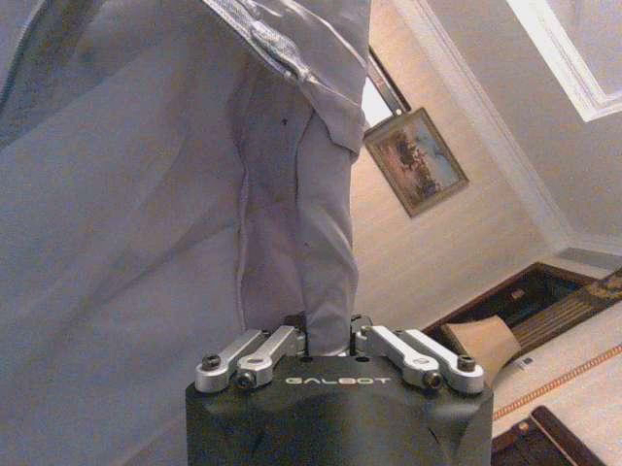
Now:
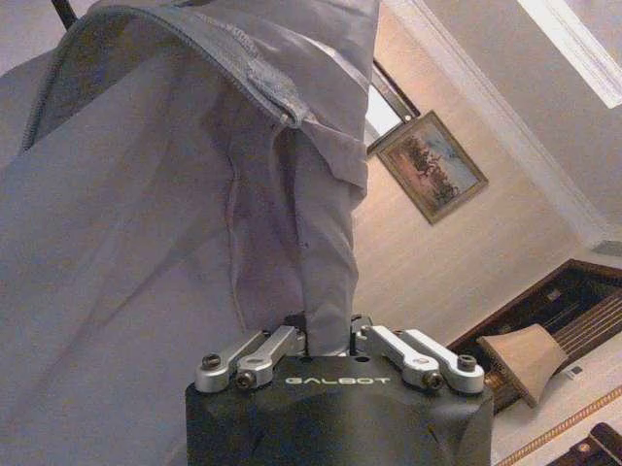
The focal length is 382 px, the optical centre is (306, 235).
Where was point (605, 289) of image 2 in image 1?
[564, 291]
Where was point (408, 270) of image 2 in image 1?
[385, 259]
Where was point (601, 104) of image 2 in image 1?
[577, 117]
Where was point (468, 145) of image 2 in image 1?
[453, 144]
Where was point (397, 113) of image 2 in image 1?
[388, 106]
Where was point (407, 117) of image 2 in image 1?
[398, 112]
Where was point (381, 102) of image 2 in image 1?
[374, 94]
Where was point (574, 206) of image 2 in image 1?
[546, 212]
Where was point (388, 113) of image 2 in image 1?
[380, 105]
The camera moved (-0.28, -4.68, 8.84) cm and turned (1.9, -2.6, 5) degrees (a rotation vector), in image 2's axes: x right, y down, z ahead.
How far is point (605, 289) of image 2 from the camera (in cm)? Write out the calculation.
Match in image 1: (564, 291)
Lens distortion: small
Without the rotation = (564, 291) rotated by (-1.9, 2.6, -5) degrees = (596, 282)
Disparity in x = 596 - 605 = -9 px, too small to triangulate
Depth: about 277.2 cm
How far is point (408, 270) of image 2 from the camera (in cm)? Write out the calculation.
Match in image 1: (385, 259)
Lens distortion: small
Without the rotation = (385, 259) rotated by (-1.9, 2.6, -5) degrees = (406, 264)
Disparity in y = 264 - 270 = -6 px, too small to triangulate
Depth: about 350.4 cm
